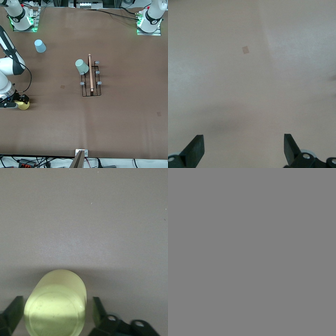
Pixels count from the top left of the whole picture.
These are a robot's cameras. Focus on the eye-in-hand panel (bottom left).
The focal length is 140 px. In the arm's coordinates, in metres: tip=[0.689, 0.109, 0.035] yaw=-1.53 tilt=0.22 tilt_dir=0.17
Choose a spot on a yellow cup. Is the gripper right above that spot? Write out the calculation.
Yellow cup: pixel (55, 304)
Where the gripper would land: (59, 301)
Offset right in the image: about 0.000 m
Offset up in the image: about 0.009 m (as if seen from straight overhead; perspective puts the point's pixel below the landing spot)
Image right, in the arm's axes = (cos(yaw), sin(yaw)) = (cos(-1.53), sin(-1.53)) = (0.041, -0.999)
Image up, in the arm's axes = (-sin(yaw), cos(yaw)) = (0.999, 0.041)
Move = offset right * image right + offset up * image up = 0.000 * (0.041, -0.999) + 0.009 * (0.999, 0.041) = (0.009, 0.000) m
New position = tip + move = (0.689, 0.109) + (0.009, 0.000) = (0.698, 0.109) m
Distance to move = sqrt(0.009^2 + 0.000^2) = 0.009 m
Lined up (within 0.02 m)? 0.009 < 0.02, so yes
